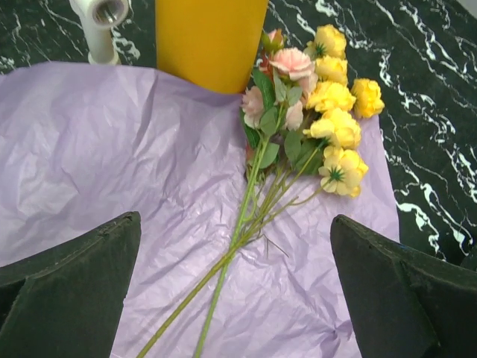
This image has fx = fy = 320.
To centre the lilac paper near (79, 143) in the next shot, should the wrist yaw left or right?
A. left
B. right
A.
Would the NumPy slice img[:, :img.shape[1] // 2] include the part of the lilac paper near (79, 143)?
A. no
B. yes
B.
